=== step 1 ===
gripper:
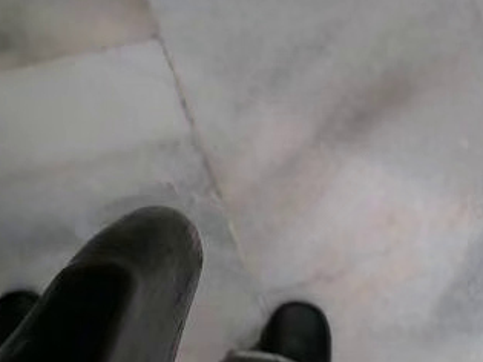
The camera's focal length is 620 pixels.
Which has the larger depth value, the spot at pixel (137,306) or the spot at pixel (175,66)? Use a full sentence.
Between the spot at pixel (137,306) and the spot at pixel (175,66), the more distant from the lens is the spot at pixel (175,66).

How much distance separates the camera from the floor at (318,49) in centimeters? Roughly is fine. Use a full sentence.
In camera coordinates, the floor at (318,49) has a depth of 65 centimeters.

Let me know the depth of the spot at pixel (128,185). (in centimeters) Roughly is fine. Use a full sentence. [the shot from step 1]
From where the picture was taken, the spot at pixel (128,185) is about 66 centimeters away.

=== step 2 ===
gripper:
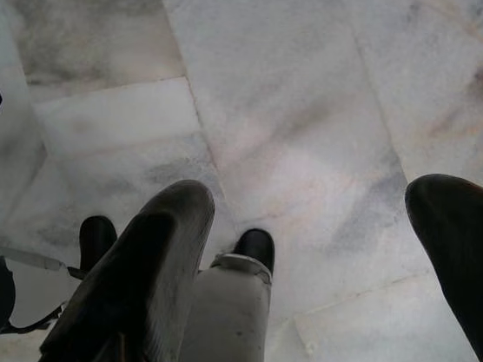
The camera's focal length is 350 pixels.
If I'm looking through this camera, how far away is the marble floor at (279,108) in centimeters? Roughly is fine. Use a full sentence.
Relative to the camera, the marble floor at (279,108) sits at a depth of 64 centimeters.

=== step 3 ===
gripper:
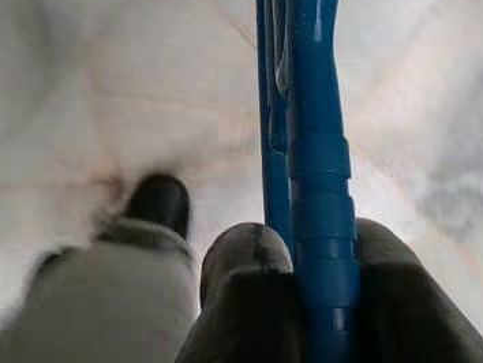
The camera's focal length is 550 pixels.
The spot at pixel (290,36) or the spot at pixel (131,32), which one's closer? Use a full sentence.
Between the spot at pixel (290,36) and the spot at pixel (131,32), the nearer to the camera turns out to be the spot at pixel (290,36).

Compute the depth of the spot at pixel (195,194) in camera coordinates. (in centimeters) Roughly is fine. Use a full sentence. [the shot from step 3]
From where the picture was taken, the spot at pixel (195,194) is about 60 centimeters away.

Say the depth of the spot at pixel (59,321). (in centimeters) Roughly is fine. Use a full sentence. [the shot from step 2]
The spot at pixel (59,321) has a depth from the camera of 7 centimeters.

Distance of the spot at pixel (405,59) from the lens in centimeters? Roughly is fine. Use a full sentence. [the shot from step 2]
The distance between the lens and the spot at pixel (405,59) is 62 centimeters.

